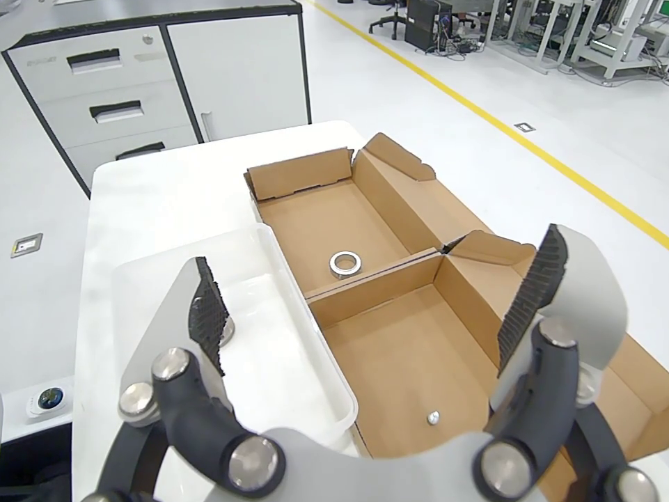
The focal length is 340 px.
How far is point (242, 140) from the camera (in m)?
0.816
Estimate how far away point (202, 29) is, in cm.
89.6
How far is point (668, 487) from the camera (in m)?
0.363
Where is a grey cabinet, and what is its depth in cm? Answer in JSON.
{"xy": [162, 63], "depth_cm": 91.7}
